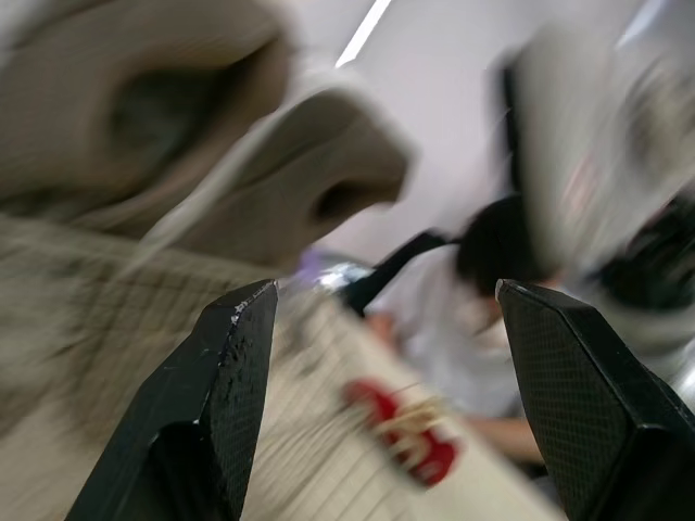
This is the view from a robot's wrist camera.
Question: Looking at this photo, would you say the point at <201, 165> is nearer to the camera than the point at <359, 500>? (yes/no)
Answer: yes

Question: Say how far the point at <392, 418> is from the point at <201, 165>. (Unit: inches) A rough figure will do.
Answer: 15 inches

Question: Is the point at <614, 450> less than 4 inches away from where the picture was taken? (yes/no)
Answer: yes

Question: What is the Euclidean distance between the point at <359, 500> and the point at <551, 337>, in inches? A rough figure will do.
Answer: 13 inches

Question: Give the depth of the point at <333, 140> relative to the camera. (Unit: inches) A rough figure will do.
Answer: 8 inches

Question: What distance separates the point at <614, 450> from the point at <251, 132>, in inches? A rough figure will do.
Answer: 6 inches

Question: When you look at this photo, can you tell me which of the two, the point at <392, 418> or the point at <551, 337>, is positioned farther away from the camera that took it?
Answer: the point at <392, 418>

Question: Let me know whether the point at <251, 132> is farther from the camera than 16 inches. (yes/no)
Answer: no

